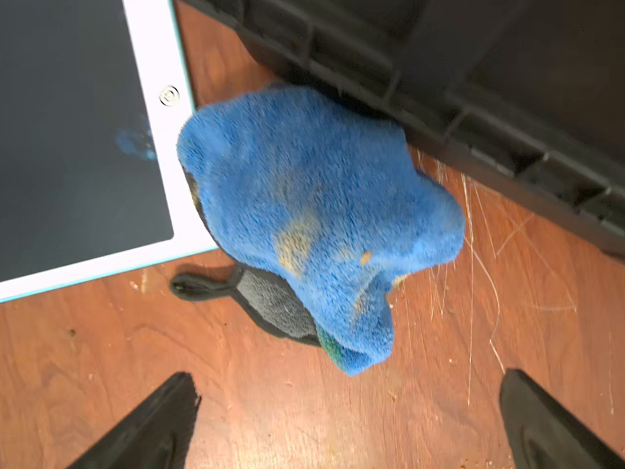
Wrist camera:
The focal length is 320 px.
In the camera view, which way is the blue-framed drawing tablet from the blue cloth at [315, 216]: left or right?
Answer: Left.
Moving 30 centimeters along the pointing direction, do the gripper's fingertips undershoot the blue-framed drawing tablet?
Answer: Nope.
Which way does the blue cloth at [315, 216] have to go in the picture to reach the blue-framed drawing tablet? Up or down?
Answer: Up.
